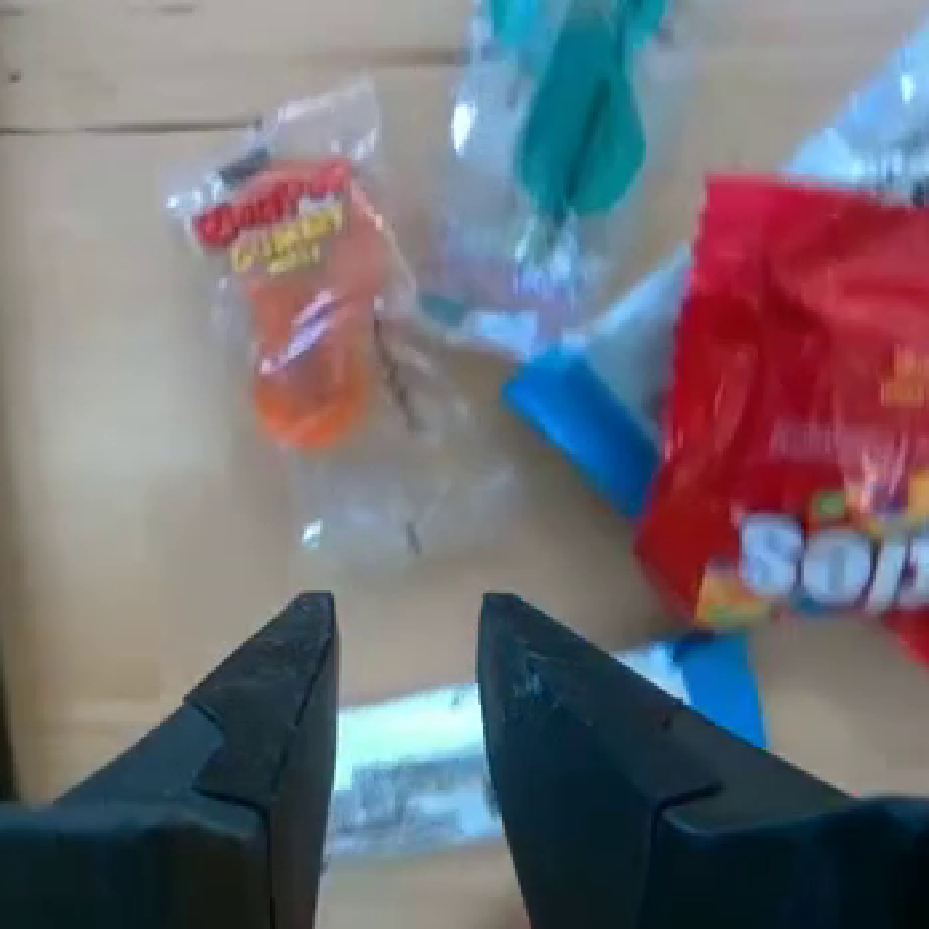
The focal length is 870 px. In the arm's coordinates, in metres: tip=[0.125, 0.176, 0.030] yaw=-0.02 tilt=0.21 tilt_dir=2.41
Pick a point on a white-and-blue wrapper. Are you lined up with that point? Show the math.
White-and-blue wrapper: at (412, 767)
Going straight down, the gripper lands at: (435, 541)
Error right in the picture: about -0.003 m
Error up in the picture: about -0.039 m
Picture right, in the arm's axes = (cos(yaw), sin(yaw)) = (cos(-0.02), sin(-0.02)) = (1.000, -0.020)
Picture up, in the arm's axes = (-sin(yaw), cos(yaw)) = (0.020, 1.000)
Move = error right * picture right + error up * picture up = -0.003 * (1.000, -0.020) + (-0.039) * (0.020, 1.000) = (-0.004, -0.039) m
New position = tip + move = (0.125, 0.176) + (-0.004, -0.039) = (0.121, 0.137) m
Distance to move = sqrt((-0.004)^2 + (-0.039)^2) = 0.039 m
Lined up (within 0.02 m)? 0.039 >= 0.02, so no
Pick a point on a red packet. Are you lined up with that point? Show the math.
Red packet: at (882, 465)
Going straight down, the gripper lands at: (435, 541)
Error right in the picture: about 0.065 m
Error up in the picture: about 0.018 m
Picture right, in the arm's axes = (cos(yaw), sin(yaw)) = (cos(-0.02), sin(-0.02)) = (1.000, -0.020)
Picture up, in the arm's axes = (-sin(yaw), cos(yaw)) = (0.020, 1.000)
Move = error right * picture right + error up * picture up = 0.065 * (1.000, -0.020) + 0.018 * (0.020, 1.000) = (0.065, 0.017) m
New position = tip + move = (0.125, 0.176) + (0.065, 0.017) = (0.190, 0.193) m
Distance to move = sqrt(0.065^2 + 0.017^2) = 0.067 m
Lined up (within 0.02 m)? 0.067 >= 0.02, so no
